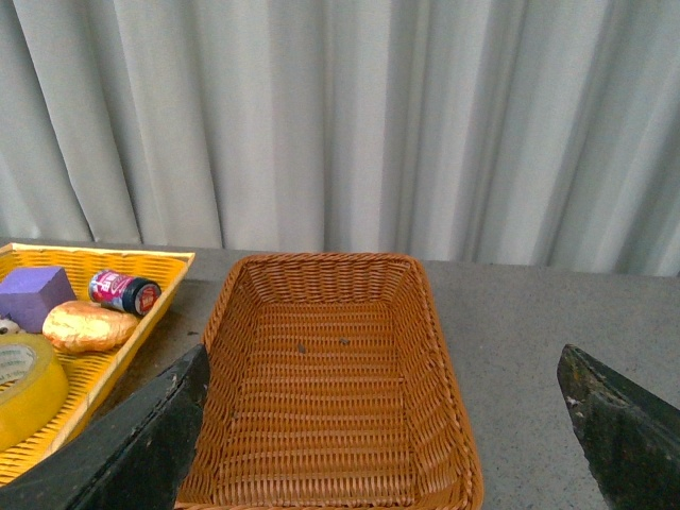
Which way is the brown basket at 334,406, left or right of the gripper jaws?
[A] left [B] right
A
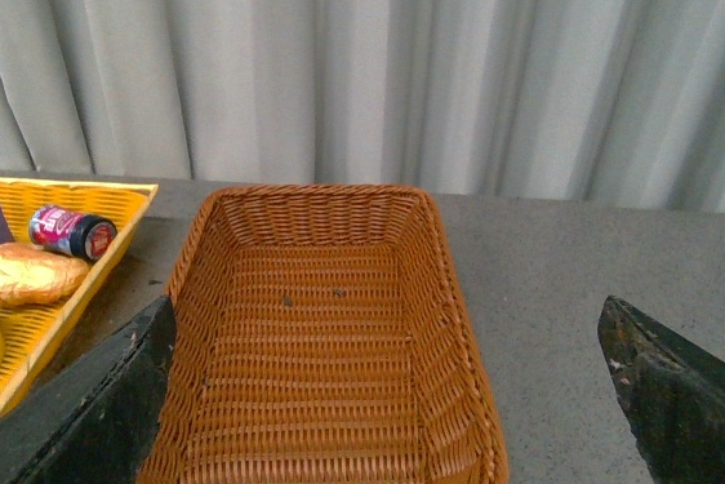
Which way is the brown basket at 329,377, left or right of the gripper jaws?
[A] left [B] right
A
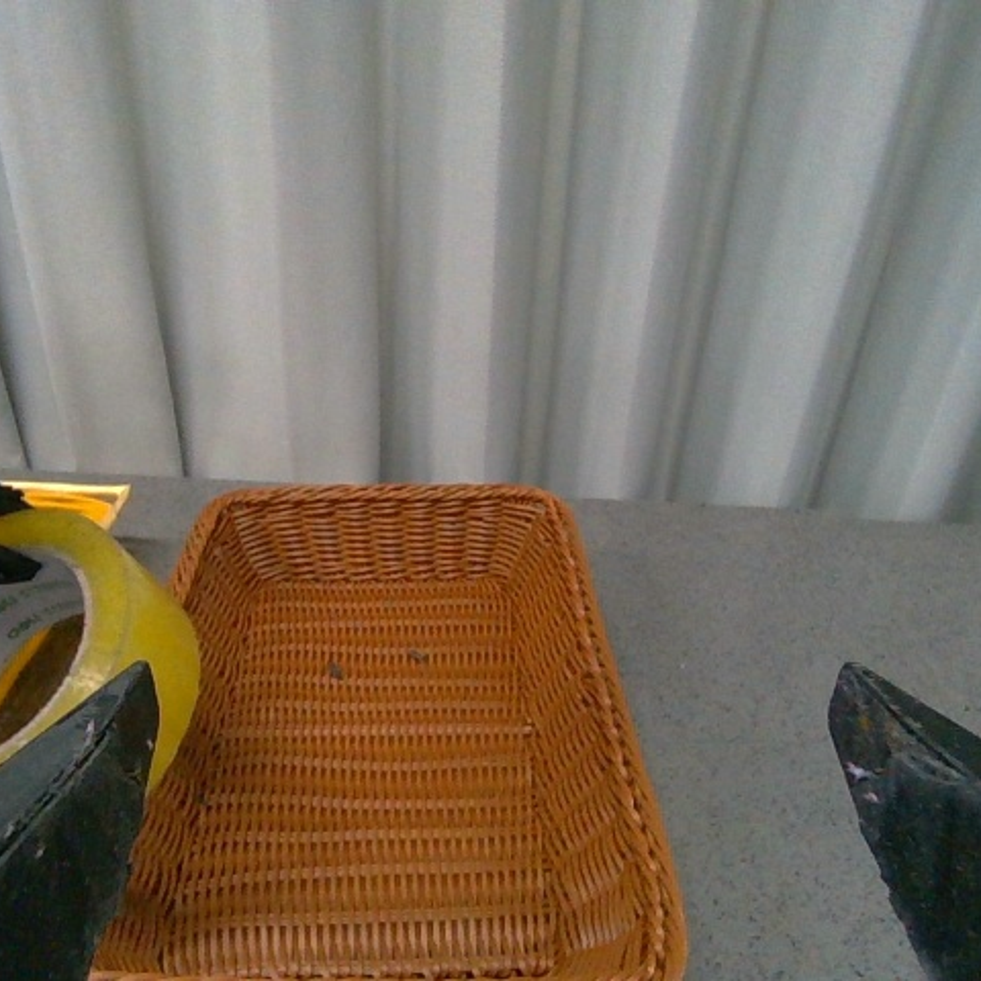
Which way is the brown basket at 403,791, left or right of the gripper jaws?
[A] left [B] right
A
